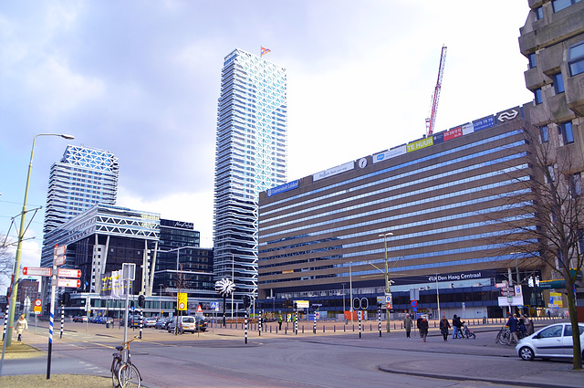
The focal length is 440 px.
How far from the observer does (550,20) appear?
2733cm

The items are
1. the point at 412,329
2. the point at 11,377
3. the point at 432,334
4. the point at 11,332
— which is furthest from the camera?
the point at 412,329

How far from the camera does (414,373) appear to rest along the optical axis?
15180mm

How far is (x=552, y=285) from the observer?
3447 cm

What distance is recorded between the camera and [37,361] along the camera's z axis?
18.6 meters

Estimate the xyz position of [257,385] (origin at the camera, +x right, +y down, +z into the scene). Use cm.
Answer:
(-97, 542, 1235)

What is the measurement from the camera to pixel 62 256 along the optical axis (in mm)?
14148

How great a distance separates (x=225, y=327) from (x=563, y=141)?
54136mm

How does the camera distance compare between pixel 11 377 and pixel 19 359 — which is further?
pixel 19 359

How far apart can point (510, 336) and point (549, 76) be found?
614 inches

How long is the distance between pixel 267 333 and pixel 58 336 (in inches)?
794

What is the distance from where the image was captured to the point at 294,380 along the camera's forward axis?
13570 mm

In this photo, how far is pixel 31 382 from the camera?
40.0 ft

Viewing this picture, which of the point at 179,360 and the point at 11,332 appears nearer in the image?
the point at 179,360

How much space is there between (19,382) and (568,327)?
19733 mm

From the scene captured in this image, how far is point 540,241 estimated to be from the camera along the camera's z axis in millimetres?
19562

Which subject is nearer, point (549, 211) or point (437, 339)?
point (549, 211)

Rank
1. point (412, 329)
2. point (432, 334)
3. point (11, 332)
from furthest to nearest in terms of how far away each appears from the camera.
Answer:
1. point (412, 329)
2. point (432, 334)
3. point (11, 332)

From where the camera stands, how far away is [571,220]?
15906mm

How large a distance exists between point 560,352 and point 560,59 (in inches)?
587

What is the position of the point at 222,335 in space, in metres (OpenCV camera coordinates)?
(-6.91, 14.00, 43.25)

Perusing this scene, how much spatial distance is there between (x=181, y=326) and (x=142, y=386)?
36062 mm

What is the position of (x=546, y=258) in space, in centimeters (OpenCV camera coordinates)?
(1059, 270, 1820)
